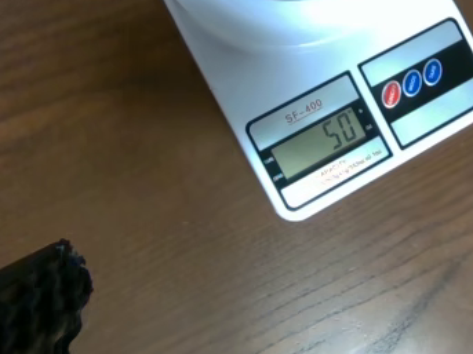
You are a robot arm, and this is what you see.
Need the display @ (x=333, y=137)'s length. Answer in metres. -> It comes to about 0.050 metres.
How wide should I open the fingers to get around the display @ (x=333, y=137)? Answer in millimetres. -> Looks like 19 millimetres.
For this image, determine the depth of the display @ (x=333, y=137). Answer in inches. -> About 10.0 inches from the camera.
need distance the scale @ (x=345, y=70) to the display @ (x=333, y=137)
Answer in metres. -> I get 0.039 metres.
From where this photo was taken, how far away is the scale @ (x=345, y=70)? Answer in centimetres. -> 25.7 centimetres or so.
